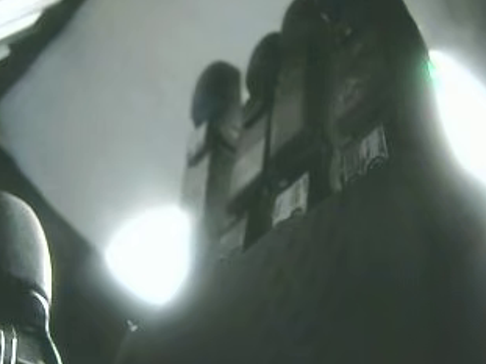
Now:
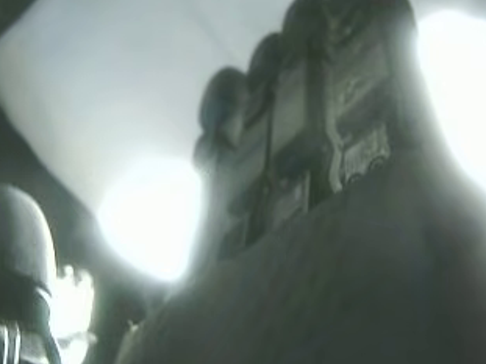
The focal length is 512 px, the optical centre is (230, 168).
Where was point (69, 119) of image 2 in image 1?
[74, 163]
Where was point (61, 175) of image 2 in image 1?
[69, 217]
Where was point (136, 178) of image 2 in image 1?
[139, 215]
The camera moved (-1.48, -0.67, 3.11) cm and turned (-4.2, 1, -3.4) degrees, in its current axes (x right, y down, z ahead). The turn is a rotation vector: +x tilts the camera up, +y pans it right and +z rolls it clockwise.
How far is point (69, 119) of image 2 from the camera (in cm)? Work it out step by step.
Same point in image 1: (74, 163)
Lens distortion: small
Without the rotation = (74, 163) rotated by (4.2, -1, 3.4) degrees = (65, 116)
Disparity in x = 65 - 69 = -4 px, too small to triangulate
Depth by eye ~ 54.0 cm
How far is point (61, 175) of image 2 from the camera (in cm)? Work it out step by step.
Same point in image 1: (69, 217)
Lens distortion: small
Without the rotation = (69, 217) rotated by (4.2, -1, 3.4) degrees = (58, 170)
Disparity in y = 170 - 175 = -5 px, too small to triangulate
Depth by eye ~ 60.6 cm
